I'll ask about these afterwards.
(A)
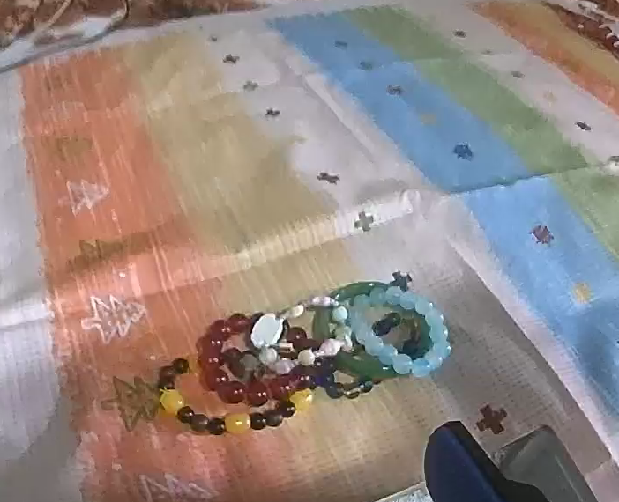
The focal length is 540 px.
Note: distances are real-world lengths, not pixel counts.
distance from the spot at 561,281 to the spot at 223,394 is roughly 10.4 in
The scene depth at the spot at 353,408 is 12.0 in.
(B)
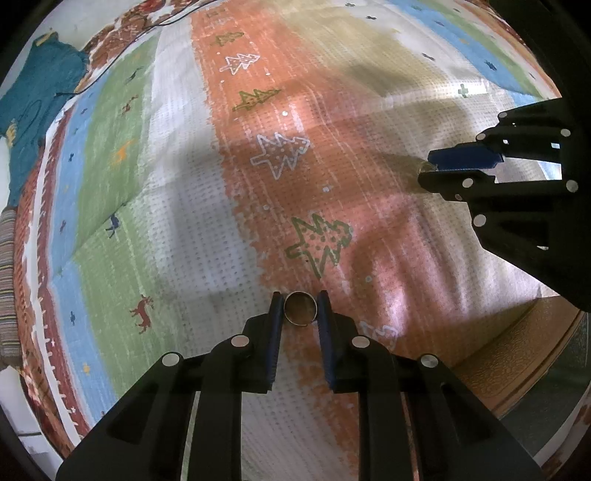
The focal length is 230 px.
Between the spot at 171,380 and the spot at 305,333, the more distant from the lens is the spot at 305,333.
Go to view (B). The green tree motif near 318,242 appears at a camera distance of 5.2 in.
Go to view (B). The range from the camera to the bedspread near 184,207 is 5.5 in.
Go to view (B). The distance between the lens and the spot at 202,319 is 5.0 in.
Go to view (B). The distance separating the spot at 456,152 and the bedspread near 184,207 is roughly 7.3 in.
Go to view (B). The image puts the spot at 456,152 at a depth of 4.4 in.
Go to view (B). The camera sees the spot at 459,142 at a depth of 5.4 in.
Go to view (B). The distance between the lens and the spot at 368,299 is 4.8 in.
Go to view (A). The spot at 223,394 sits 11.7 in from the camera.
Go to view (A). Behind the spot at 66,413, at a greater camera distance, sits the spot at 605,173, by 8.3 in.
